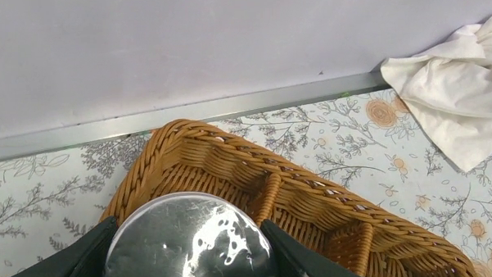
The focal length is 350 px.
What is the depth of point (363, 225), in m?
0.291
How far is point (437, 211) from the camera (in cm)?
38.0
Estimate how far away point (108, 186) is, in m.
0.324
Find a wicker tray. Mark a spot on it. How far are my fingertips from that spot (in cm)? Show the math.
Where the fingertips would meet: at (191, 224), depth ~ 14.9 cm
Wicker tray: at (196, 159), depth ~ 31.8 cm
Forward = object depth - fingertip depth = 31.8 - 14.9 = 16.9 cm
Right of the fingertips ~ 0.2 cm
Down from the fingertips ~ -3.7 cm
Straight-line distance = sqrt(forward**2 + right**2 + down**2) = sqrt(16.9**2 + 0.2**2 + (-3.7)**2) = 17.3 cm
